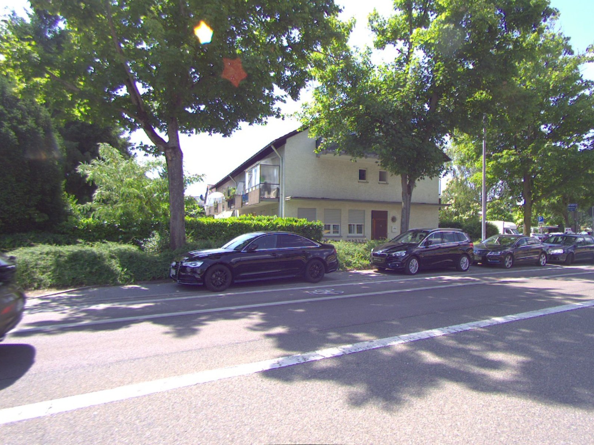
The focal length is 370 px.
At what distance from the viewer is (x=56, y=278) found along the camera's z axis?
12.8 feet

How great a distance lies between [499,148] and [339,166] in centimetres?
968

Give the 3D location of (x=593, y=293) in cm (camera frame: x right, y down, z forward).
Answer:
(669, 155, 802)

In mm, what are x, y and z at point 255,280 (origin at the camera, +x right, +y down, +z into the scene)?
(-1173, 1577, 10391)

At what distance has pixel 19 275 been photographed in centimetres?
375

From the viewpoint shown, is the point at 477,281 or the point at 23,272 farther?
the point at 477,281

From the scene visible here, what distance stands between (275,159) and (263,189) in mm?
2714

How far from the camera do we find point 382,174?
25.6 meters

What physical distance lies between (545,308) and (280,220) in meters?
12.6

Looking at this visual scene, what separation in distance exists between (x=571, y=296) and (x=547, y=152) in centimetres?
1298

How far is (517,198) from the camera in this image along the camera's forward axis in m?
23.0

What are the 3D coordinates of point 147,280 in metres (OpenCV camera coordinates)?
(-4.20, 1.56, 10.42)

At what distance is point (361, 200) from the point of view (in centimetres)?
2390

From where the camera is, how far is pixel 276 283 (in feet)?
32.9

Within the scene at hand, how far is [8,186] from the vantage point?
12277 mm

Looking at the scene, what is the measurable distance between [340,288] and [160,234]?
6800 mm

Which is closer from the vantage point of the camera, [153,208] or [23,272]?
[23,272]

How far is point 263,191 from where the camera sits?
25.2 metres

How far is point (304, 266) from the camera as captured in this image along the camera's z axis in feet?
34.7

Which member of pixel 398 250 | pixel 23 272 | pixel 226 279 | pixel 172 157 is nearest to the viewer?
pixel 23 272

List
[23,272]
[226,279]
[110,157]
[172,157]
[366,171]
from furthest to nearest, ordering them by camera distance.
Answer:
[366,171]
[110,157]
[172,157]
[226,279]
[23,272]

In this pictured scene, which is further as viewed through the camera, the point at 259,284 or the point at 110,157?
the point at 110,157

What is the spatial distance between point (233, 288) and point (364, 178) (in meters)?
17.3
